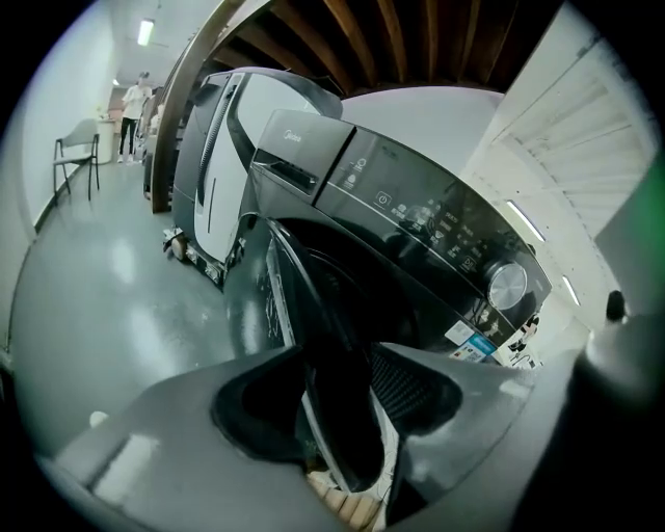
Distance from camera: which is greater, pixel [429, 327] or the white appliance near [208, 178]? Answer: white appliance near [208, 178]
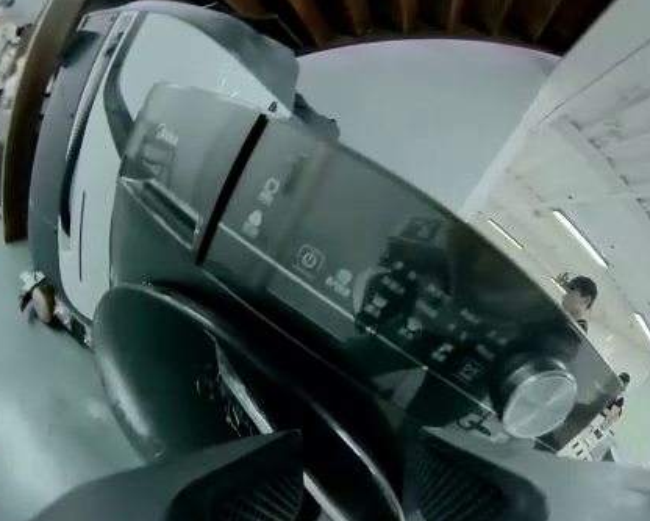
Distance from camera: which is greater, pixel [447, 174] or pixel [146, 233]? Answer: pixel [447, 174]
